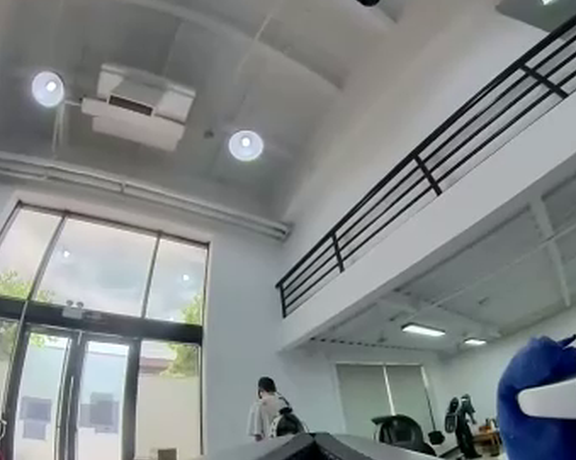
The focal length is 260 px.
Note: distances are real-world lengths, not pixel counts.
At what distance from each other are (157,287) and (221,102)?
3.16 metres

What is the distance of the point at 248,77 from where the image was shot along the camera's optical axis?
13.257 ft

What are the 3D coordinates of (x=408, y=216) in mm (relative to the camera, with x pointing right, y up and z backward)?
(1378, 205, -2841)

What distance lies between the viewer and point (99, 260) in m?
3.43

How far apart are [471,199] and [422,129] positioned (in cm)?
138.5

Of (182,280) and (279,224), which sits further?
(279,224)

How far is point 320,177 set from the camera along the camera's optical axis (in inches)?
181.32

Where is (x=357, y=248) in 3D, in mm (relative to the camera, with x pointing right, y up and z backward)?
(898, -221, -3266)

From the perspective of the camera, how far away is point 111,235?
3735 millimetres

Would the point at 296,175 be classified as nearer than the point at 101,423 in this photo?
No

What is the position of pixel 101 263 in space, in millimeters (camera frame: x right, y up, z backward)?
(-2775, -353, -3414)

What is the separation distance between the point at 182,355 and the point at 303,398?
197.8cm

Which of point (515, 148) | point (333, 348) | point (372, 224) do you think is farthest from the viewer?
point (333, 348)

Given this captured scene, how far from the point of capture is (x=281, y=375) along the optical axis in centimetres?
347.4

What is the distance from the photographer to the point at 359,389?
4.00 m

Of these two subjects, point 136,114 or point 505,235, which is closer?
point 505,235

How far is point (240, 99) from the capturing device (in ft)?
14.14

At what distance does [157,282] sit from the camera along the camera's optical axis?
143.91 inches

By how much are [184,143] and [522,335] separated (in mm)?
8164

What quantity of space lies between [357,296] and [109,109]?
14.946 ft

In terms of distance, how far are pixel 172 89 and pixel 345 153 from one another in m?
2.83

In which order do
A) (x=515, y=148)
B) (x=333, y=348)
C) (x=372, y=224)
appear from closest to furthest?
1. (x=515, y=148)
2. (x=372, y=224)
3. (x=333, y=348)

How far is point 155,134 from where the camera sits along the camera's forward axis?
406.0 centimetres
